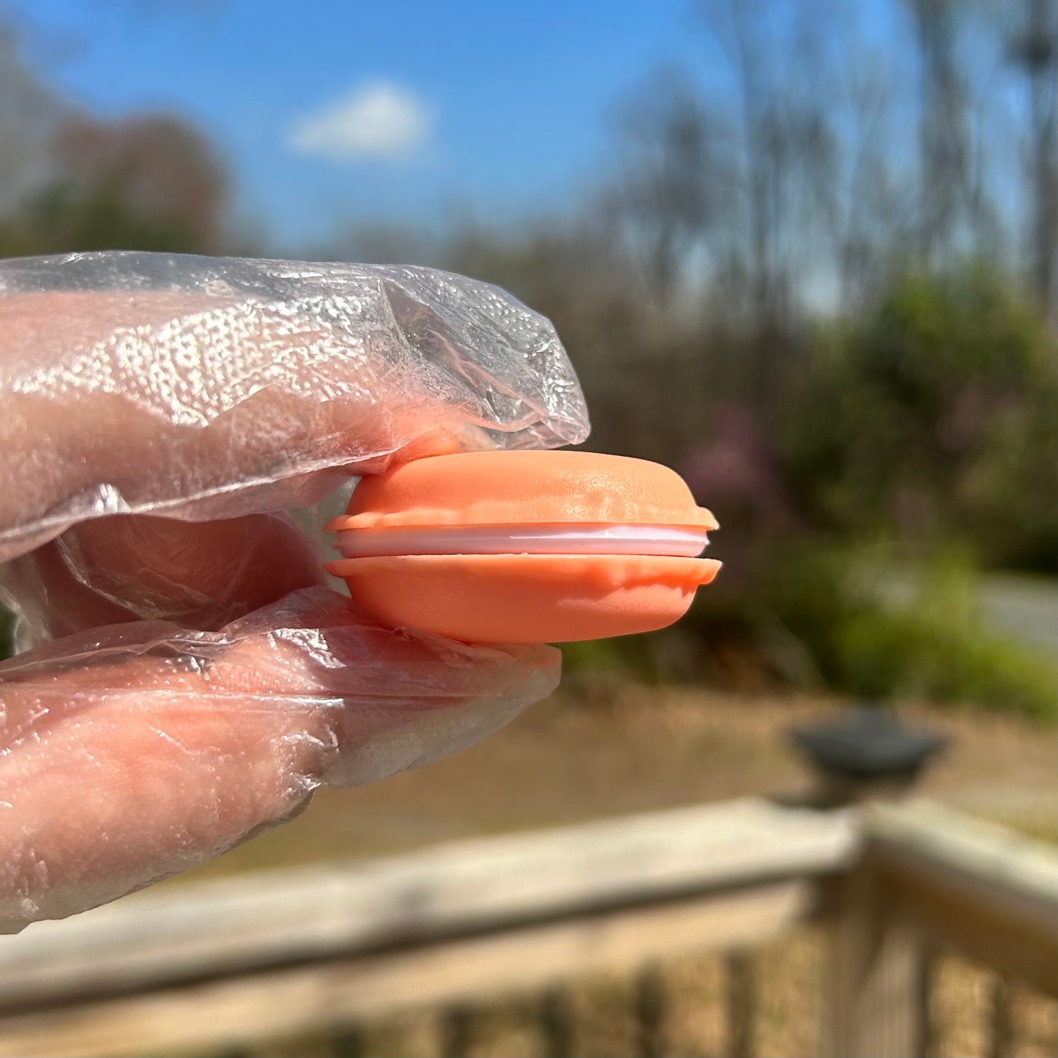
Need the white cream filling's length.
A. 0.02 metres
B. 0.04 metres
B
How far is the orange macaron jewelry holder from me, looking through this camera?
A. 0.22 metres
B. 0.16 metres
B
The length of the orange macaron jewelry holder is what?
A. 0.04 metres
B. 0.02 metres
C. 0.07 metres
A
